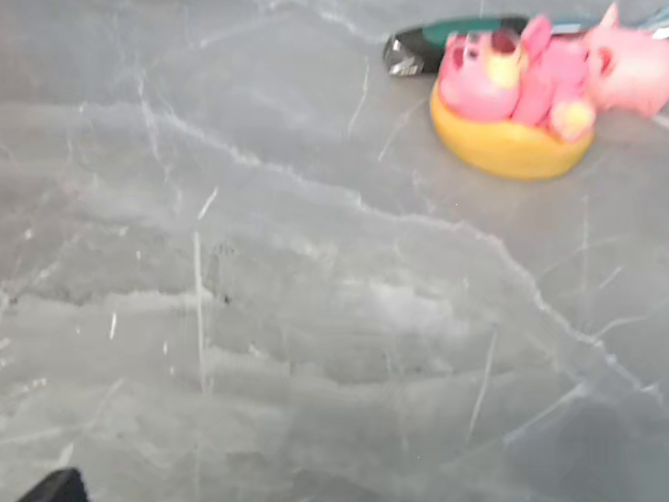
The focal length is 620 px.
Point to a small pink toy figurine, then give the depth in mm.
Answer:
(540, 80), 202 mm

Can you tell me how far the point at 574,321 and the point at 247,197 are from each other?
11.6cm

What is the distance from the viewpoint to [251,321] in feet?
0.64

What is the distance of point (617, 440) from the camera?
0.568 ft

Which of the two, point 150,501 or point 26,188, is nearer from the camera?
point 150,501

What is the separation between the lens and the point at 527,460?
17.1cm

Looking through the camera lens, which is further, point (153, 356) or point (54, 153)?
point (54, 153)

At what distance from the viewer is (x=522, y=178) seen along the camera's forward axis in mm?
222

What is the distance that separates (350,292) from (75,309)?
83 millimetres

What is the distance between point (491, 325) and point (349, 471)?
0.06 meters

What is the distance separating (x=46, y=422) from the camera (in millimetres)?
182

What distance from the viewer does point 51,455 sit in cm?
17.7

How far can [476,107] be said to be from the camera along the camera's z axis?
208 mm

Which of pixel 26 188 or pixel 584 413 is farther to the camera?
pixel 26 188

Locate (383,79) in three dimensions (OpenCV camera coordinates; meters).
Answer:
(0.021, -0.068, 0.254)

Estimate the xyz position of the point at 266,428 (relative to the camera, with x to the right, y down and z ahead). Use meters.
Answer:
(-0.017, 0.043, 0.178)

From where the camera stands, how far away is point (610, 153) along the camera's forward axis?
228mm

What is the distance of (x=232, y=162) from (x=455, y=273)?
0.294ft
